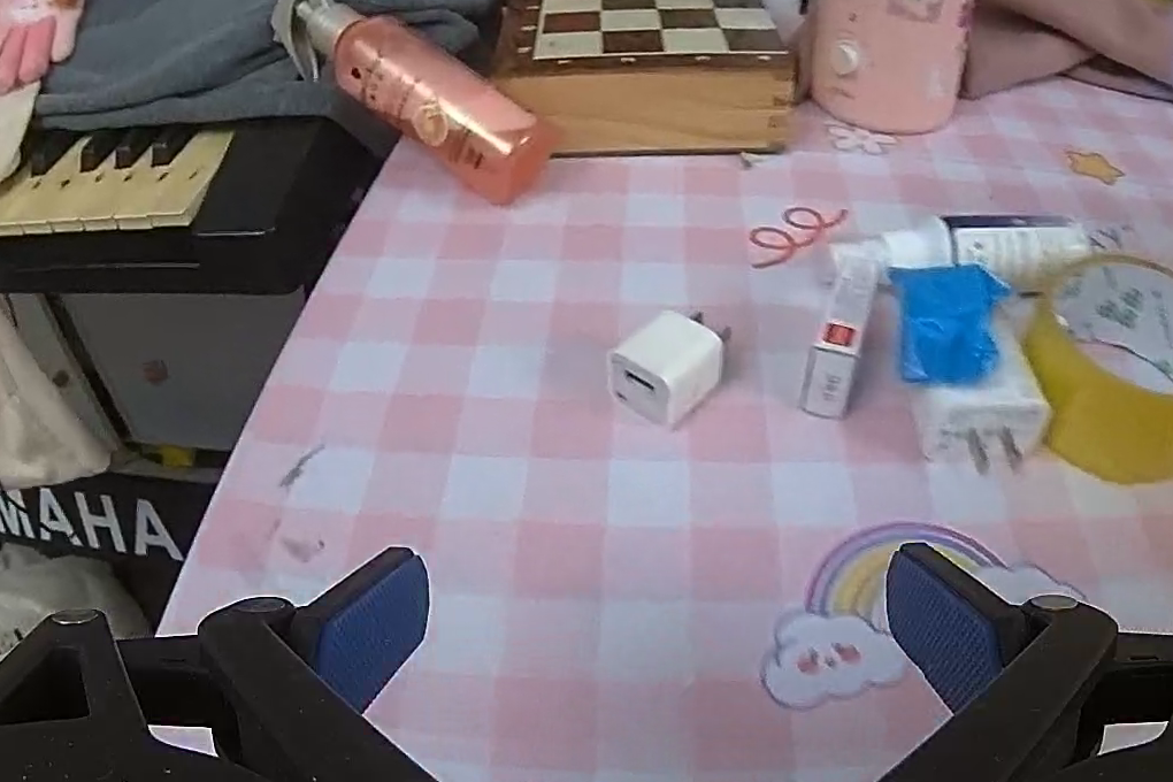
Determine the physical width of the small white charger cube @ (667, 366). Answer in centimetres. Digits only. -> 4
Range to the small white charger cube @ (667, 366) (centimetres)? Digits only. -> 28
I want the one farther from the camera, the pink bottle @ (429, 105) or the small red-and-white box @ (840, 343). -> pink bottle
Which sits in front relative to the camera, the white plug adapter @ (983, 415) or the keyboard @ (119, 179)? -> white plug adapter
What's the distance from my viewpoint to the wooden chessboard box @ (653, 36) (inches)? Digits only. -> 16
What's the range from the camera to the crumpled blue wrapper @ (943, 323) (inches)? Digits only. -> 10
